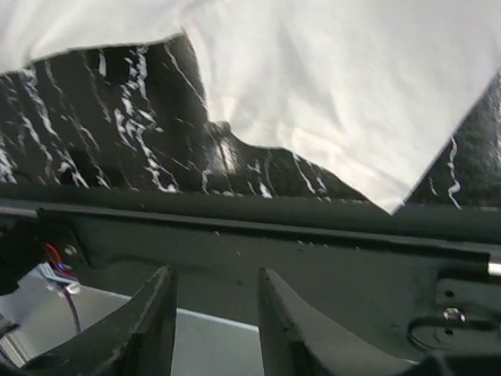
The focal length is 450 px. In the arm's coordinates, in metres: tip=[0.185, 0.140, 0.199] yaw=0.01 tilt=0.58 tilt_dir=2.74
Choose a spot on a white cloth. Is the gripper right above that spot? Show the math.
White cloth: pixel (346, 54)
Going straight down, the gripper lands at: (370, 95)
Offset right in the picture ≈ -0.018 m
Offset up in the picture ≈ 0.022 m
Picture right, in the arm's axes = (cos(yaw), sin(yaw)) = (cos(0.01), sin(0.01)) = (1.000, 0.010)
Picture up, in the arm's axes = (-sin(yaw), cos(yaw)) = (-0.010, 1.000)
Move = offset right × picture right + offset up × picture up = -0.018 × (1.000, 0.010) + 0.022 × (-0.010, 1.000) = (-0.018, 0.022) m
Target = tip + move = (0.185, 0.140) + (-0.018, 0.022) = (0.167, 0.162) m
Length of the move = √((-0.018)² + 0.022²) = 0.028 m
Lined up (within 0.02 m)? 0.028 ≥ 0.02, so no
